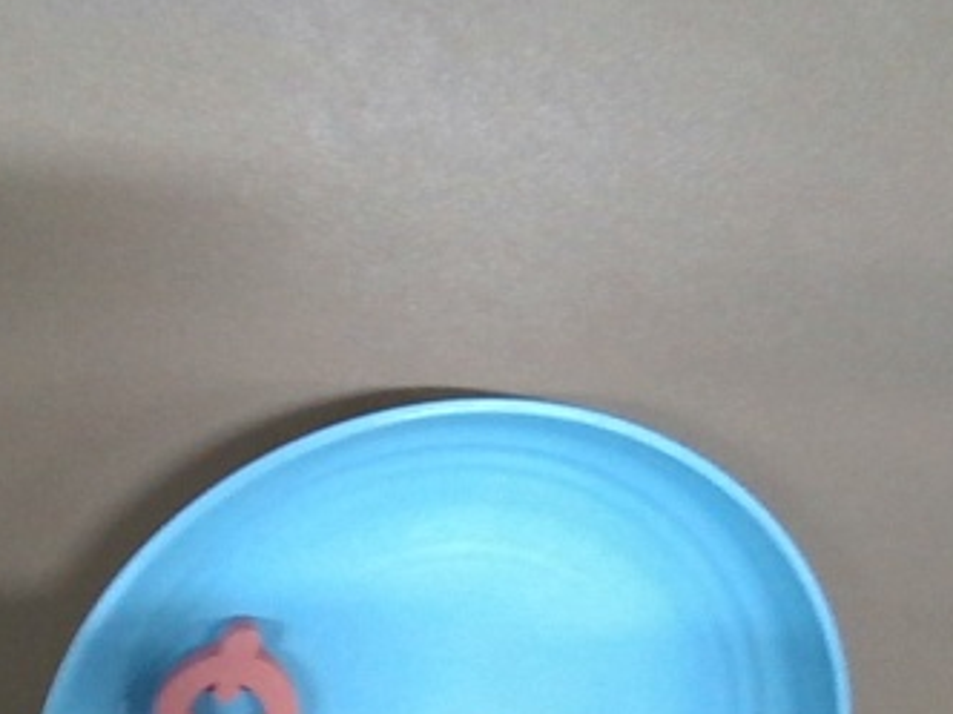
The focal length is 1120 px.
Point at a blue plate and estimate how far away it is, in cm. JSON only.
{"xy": [532, 577], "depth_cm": 26.5}
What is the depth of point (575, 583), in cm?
26.8
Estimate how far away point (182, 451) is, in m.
0.244
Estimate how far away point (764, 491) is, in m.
0.279
